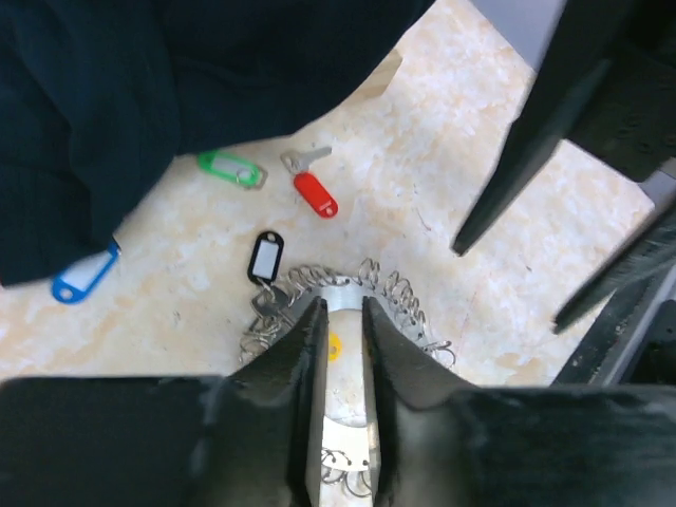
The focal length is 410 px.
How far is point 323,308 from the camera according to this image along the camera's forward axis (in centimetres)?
13.3

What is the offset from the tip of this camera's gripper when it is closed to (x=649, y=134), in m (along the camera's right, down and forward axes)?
(0.117, -0.065, 0.008)

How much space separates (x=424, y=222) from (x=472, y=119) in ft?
0.584

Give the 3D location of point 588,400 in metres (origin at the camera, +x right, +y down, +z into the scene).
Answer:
(0.020, 0.012, 0.033)

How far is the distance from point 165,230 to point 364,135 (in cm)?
21.4

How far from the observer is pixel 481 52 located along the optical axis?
22.09 inches

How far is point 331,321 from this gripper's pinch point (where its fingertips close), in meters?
0.172

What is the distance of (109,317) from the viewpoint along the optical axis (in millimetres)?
263

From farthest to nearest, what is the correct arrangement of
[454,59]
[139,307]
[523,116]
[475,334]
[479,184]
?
[454,59], [479,184], [475,334], [139,307], [523,116]

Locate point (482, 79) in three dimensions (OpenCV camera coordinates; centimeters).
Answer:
(18.0, -22.6, 53.2)

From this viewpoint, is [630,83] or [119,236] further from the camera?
[119,236]

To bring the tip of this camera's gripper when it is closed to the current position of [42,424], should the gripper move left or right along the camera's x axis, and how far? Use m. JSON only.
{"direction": "left", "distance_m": 0.025}

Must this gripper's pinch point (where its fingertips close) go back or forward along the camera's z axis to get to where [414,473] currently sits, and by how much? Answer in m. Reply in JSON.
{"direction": "back", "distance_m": 0.096}

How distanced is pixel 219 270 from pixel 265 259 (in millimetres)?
36

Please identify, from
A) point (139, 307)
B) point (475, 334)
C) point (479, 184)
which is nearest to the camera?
point (139, 307)

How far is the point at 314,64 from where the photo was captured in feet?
0.898

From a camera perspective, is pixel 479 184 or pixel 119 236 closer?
pixel 119 236

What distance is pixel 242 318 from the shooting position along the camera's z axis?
0.965 ft

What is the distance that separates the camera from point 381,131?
0.424 metres

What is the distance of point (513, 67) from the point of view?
0.576 m

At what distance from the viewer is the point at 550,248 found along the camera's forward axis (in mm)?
446

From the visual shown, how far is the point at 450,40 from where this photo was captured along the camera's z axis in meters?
0.544

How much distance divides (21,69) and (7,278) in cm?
11.9

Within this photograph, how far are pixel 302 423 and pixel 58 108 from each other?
230mm

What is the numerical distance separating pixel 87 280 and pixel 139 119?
0.110 m

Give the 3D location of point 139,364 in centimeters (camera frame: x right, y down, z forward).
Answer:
(-12.8, 7.0, 25.8)

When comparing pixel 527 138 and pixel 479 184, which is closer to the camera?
pixel 527 138
